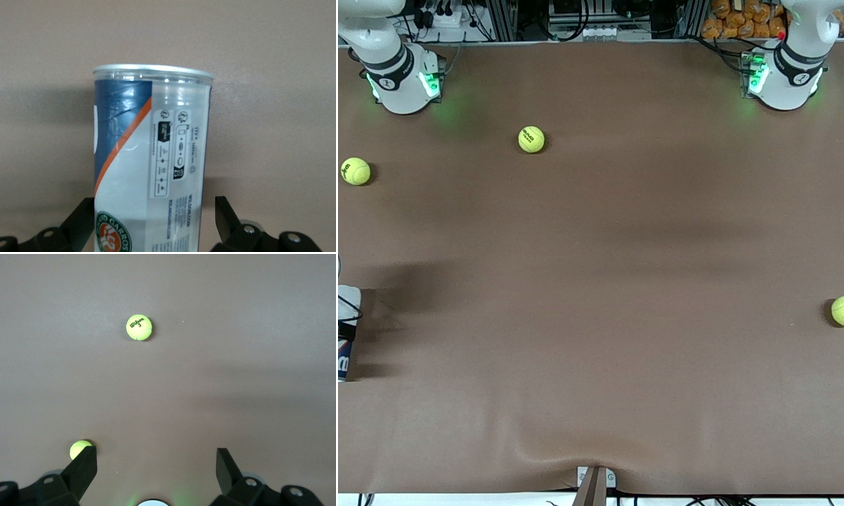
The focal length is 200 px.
Prompt: What's the distance to the ball located at (139, 326) from the camera position? (in m) Reply in plain English.
Response: Estimated at 0.527 metres.

Prompt: please estimate depth for pixel (146, 315)
(in m) Reply in plain English.
Response: I'd say 0.576 metres.

Prompt: I want to know how far pixel (274, 396) is from the camera. (in m) Reply in plain English.
Response: That's 0.617 metres.

Prompt: Checking: how far is pixel (51, 415) from my camera right now? (in m) Reply in plain English.
Response: Maybe 0.638 metres.

Prompt: How far is pixel (167, 394) from where the picture was taken? (in m) Reply in plain English.
Response: 0.620 metres, roughly.

